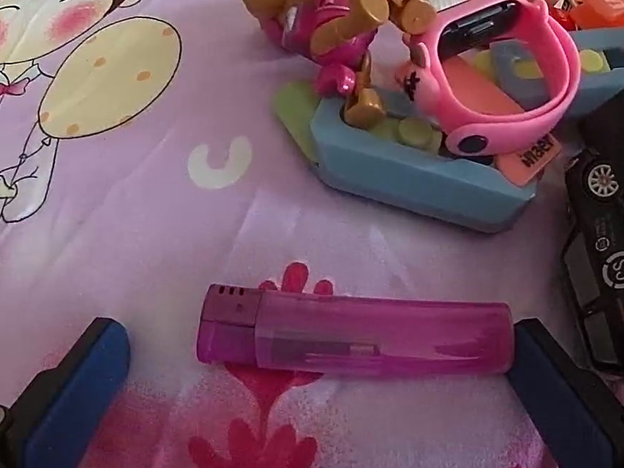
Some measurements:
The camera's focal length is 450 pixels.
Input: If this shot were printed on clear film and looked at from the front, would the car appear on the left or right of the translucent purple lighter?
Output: Right.
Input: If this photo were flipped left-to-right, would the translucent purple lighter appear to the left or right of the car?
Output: Right.
